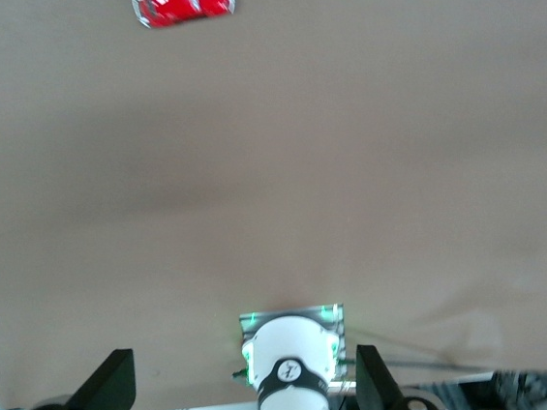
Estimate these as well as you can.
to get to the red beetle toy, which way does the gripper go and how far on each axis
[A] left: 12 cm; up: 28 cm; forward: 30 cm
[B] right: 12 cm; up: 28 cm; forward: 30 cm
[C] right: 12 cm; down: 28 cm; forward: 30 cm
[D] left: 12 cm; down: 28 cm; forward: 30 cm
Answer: A
